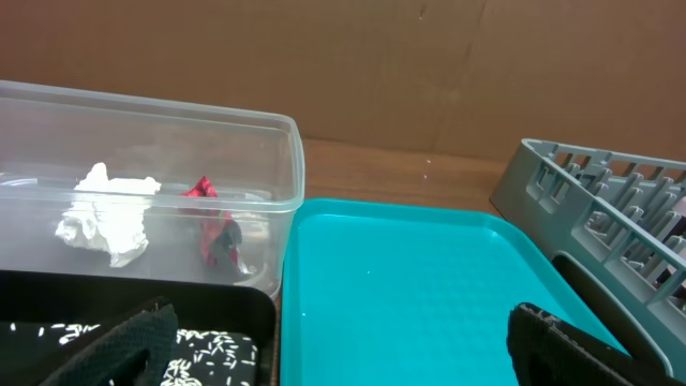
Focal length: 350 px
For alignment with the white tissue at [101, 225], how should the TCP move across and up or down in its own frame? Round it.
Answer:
17 centimetres to the left / 5 centimetres down.
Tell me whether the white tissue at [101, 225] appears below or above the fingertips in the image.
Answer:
Above.
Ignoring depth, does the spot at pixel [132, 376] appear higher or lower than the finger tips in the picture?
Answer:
Lower.
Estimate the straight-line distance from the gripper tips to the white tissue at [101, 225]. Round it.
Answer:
Around 22 centimetres.
